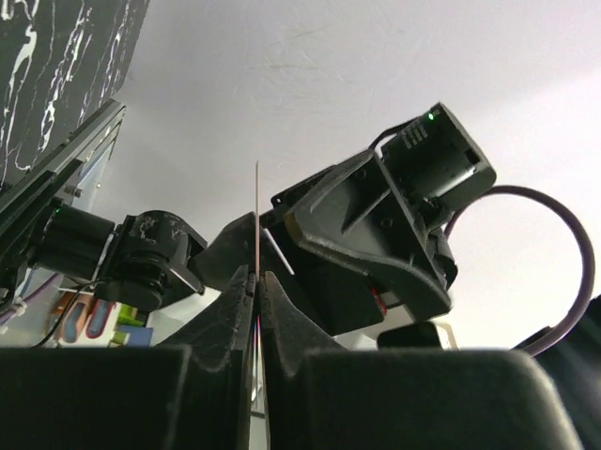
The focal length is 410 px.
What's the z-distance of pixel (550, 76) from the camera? About 629 mm.
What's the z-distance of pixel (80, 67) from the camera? About 305 mm.
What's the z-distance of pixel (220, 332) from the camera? About 84 mm.
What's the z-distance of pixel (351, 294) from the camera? About 259 mm.
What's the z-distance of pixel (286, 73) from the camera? About 578 mm.
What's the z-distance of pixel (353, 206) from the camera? About 198 mm.
